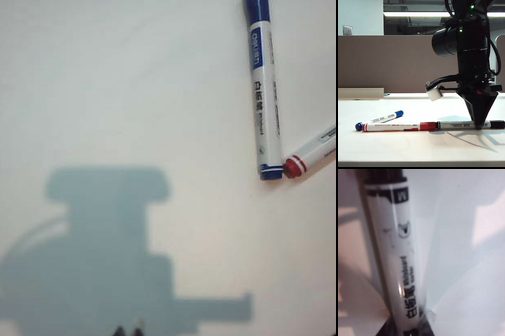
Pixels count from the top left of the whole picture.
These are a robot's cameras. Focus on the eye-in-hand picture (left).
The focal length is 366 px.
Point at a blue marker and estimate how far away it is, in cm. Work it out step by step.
Pixel: (262, 90)
Endpoints: (253, 90), (276, 88)
Span in the image = √((276 - 253)² + (90 - 88)²) = 23 px
Real span ≈ 1.6 cm
Distance from the camera = focal length × real span / span in the image = 366 × 1.6 / 23 = 25.5 cm
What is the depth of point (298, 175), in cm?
25.8
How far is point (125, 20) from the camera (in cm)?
28.2
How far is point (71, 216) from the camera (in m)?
0.274
